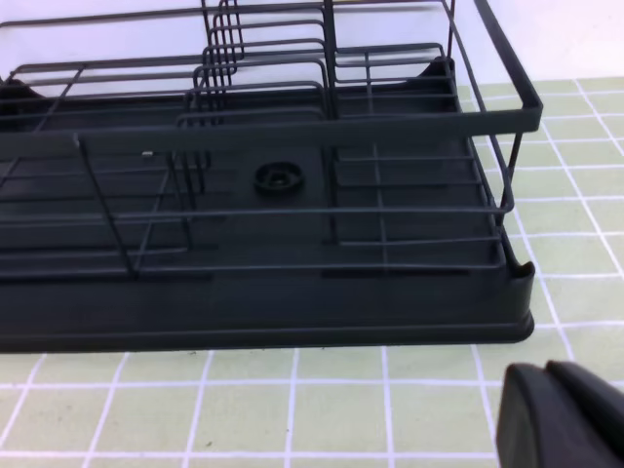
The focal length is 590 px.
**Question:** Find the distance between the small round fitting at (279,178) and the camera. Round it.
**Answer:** 43 cm.

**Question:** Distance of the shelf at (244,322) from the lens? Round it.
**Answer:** 33 cm.

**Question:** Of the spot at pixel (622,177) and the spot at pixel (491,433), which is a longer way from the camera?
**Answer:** The spot at pixel (622,177).

